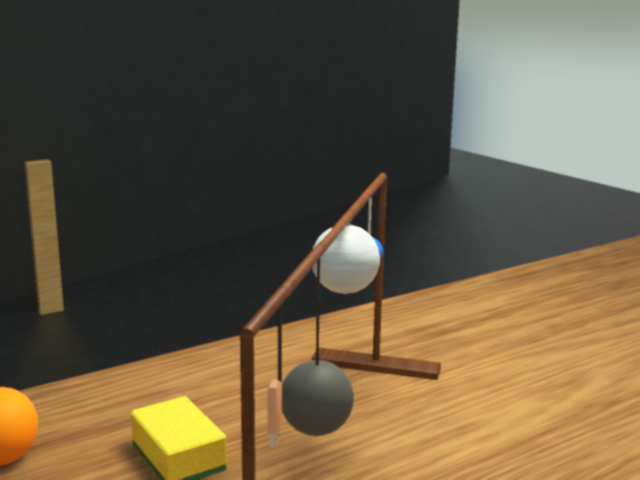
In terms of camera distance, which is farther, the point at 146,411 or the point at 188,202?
the point at 188,202

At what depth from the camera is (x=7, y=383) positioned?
8.911ft

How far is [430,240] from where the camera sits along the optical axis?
14.105 ft

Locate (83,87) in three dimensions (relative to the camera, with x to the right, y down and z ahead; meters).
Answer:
(-0.997, -0.643, 3.473)

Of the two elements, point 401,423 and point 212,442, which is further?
point 401,423

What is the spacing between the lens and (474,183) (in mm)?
5547

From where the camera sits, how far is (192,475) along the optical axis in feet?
2.612

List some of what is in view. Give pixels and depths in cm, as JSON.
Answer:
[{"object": "plug", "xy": [274, 411], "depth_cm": 60.5}, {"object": "ball", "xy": [317, 398], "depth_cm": 70.5}]

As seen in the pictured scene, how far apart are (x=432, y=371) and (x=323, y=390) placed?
32.9 centimetres

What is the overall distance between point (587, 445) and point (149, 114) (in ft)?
10.416

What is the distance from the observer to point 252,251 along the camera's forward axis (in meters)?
4.081

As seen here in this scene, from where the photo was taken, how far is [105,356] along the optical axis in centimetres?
292.1

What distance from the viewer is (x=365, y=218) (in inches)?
184.39

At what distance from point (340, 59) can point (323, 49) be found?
16.0 centimetres

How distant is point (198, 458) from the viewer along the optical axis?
2.601ft

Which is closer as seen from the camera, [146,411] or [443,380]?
[146,411]

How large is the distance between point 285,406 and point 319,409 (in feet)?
0.108

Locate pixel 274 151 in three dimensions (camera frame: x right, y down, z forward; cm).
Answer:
(-24.4, -47.5, 442.1)
